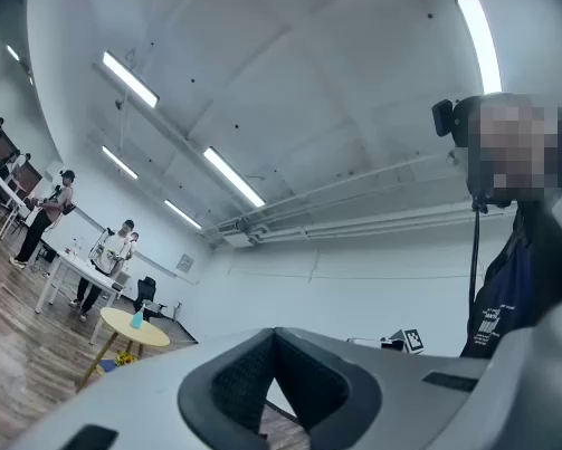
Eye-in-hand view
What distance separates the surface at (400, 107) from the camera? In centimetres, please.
200.3 centimetres.
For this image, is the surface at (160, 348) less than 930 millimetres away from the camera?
No.
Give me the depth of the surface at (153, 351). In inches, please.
79.2 inches.
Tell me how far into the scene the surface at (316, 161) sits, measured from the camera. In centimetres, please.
316.9 centimetres.
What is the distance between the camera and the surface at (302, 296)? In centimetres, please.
294.9 centimetres.
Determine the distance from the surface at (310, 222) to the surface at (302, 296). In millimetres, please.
1732 millimetres.
